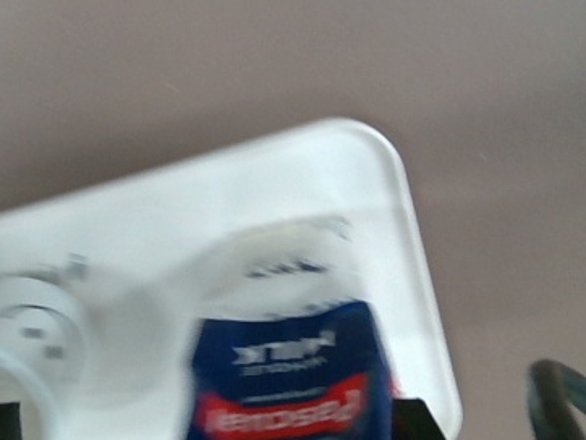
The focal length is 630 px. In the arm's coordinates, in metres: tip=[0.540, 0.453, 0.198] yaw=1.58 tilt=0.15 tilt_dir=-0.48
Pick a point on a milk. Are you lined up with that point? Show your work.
Milk: pixel (284, 431)
Going straight down, the gripper lands at: (250, 201)
Error right in the image ~ 0.020 m
Error up in the image ~ -0.031 m
Image right, in the arm's axes = (cos(yaw), sin(yaw)) = (cos(1.58), sin(1.58)) = (-0.009, 1.000)
Image up, in the arm's axes = (-sin(yaw), cos(yaw)) = (-1.000, -0.009)
Move = error right * image right + error up * image up = 0.020 * (-0.009, 1.000) + (-0.031) * (-1.000, -0.009) = (0.031, 0.020) m
New position = tip + move = (0.540, 0.453) + (0.031, 0.020) = (0.571, 0.473) m
Length of the move = sqrt(0.031**2 + 0.020**2) = 0.037 m
Lined up (within 0.02 m)? 0.037 >= 0.02, so no
